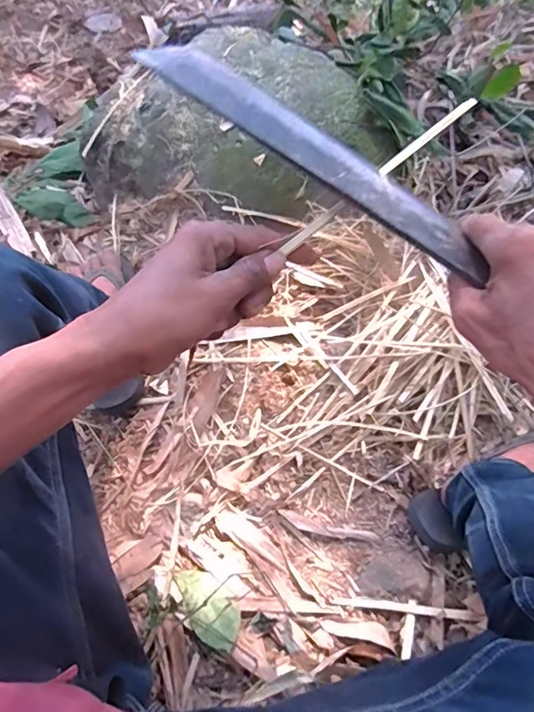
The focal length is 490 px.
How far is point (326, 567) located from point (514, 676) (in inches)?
15.13

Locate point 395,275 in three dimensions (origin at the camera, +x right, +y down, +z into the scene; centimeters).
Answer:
(19.8, -12.4, 75.2)

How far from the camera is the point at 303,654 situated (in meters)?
0.56

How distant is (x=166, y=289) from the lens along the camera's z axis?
0.844 feet

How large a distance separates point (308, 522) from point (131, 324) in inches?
18.21

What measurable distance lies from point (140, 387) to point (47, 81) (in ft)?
3.97

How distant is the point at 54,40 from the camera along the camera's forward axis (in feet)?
4.97

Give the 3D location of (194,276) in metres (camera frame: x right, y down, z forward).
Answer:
(-0.039, -0.043, 0.264)

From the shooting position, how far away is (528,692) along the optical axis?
0.780ft

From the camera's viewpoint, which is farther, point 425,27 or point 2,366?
point 425,27

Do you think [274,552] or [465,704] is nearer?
[465,704]

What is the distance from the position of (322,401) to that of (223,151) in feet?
1.40

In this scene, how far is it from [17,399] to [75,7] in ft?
6.21

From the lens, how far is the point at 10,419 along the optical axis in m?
0.26

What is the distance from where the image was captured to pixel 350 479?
657 mm

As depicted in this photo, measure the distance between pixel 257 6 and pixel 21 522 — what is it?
1.74 meters

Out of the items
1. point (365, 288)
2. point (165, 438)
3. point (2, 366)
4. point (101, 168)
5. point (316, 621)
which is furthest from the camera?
point (101, 168)

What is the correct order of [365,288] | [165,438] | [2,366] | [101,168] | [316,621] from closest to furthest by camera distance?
1. [2,366]
2. [316,621]
3. [165,438]
4. [365,288]
5. [101,168]

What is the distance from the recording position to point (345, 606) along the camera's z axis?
58.8cm

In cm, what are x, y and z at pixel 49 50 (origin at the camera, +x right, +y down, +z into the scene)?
(-66.4, -93.5, 149.0)

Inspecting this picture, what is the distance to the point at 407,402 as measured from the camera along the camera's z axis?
2.248 feet

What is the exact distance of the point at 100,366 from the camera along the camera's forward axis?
0.834 feet

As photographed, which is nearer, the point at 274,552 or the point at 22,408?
the point at 22,408
